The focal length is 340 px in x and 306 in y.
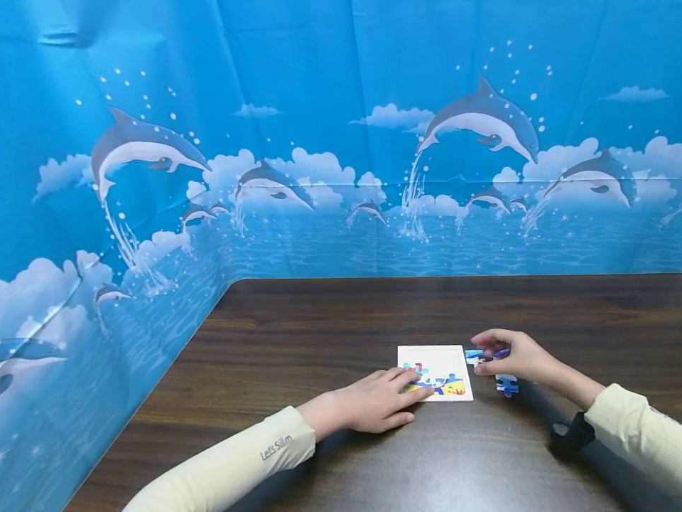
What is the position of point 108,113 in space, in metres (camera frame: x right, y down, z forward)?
(-0.333, -0.229, 0.525)

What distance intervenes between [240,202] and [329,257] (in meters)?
0.222

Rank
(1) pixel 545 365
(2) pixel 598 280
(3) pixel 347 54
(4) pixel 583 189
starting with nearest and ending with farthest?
(1) pixel 545 365 < (3) pixel 347 54 < (4) pixel 583 189 < (2) pixel 598 280

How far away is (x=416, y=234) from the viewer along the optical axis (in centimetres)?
67.3

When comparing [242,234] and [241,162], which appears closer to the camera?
[241,162]

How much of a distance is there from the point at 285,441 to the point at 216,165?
54.0 centimetres

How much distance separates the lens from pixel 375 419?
16.74 inches

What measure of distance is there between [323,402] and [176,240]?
1.439ft

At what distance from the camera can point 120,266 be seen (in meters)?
0.561

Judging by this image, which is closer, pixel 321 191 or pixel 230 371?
pixel 230 371

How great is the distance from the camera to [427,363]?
53.2cm

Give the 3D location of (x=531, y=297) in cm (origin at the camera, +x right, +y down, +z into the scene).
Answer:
(36.9, 8.9, 61.4)

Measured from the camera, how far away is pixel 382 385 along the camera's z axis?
0.464 m

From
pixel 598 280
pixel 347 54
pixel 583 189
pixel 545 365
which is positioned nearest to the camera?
pixel 545 365

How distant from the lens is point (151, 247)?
61.9cm

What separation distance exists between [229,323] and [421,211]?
18.20 inches

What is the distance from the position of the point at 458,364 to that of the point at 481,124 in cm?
43.2

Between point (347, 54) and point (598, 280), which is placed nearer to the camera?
point (347, 54)

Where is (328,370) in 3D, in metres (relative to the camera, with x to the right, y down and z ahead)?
(-0.019, 0.209, 0.559)

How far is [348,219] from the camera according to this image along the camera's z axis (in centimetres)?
67.6

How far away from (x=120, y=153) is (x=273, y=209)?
0.852 feet

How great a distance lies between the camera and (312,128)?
22.77 inches

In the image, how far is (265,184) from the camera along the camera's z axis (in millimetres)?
670
